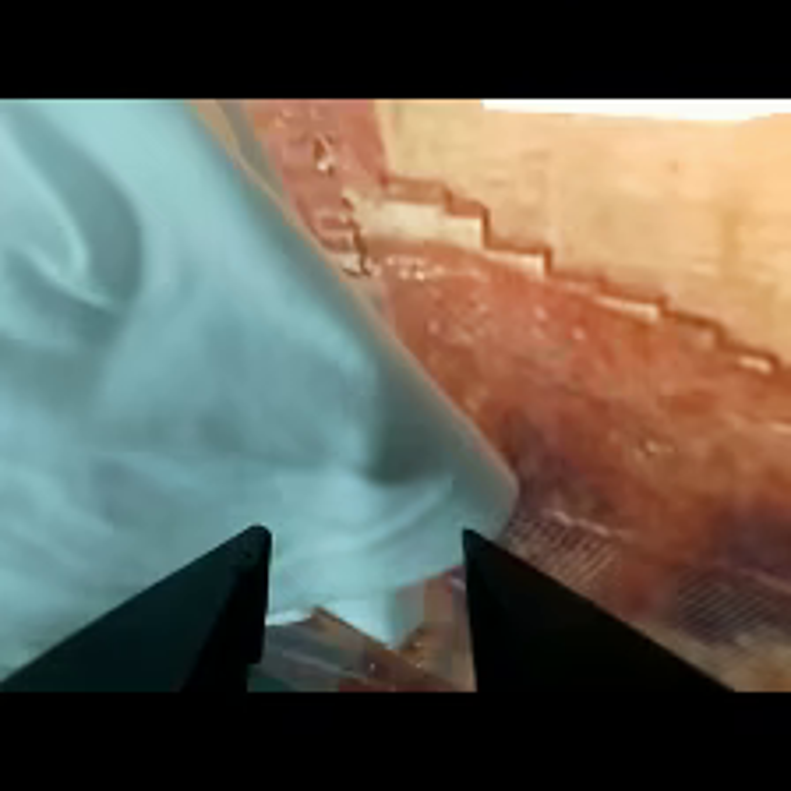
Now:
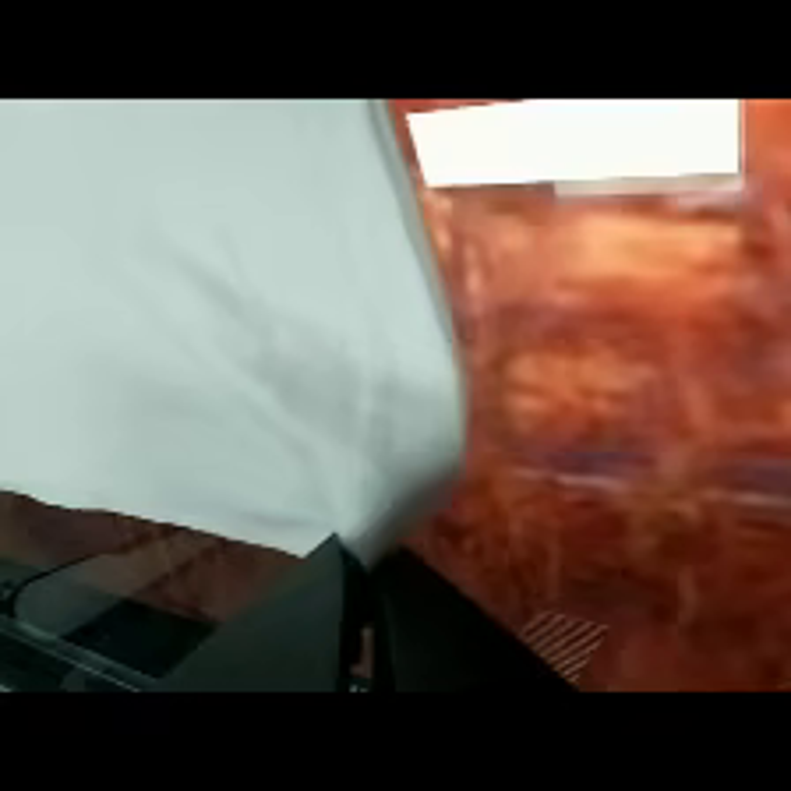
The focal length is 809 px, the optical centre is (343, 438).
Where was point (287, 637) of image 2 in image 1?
on the gripper
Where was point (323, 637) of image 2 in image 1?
on the gripper
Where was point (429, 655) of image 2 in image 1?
on the gripper
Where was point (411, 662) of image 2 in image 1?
on the gripper
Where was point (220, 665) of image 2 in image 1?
on the gripper
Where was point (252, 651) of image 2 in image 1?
on the gripper
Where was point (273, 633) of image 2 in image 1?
on the gripper
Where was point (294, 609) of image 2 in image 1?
on the gripper
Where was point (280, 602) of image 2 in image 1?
on the gripper
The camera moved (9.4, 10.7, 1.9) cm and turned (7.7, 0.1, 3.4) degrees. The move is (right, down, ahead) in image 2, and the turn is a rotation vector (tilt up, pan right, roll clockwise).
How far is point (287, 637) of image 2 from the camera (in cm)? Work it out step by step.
Same point in image 1: it moves with the camera, so can't triangulate
Depth by eye ≈ 11.3 cm
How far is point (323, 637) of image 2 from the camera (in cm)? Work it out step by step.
Same point in image 1: it moves with the camera, so can't triangulate
Depth by eye ≈ 11.7 cm
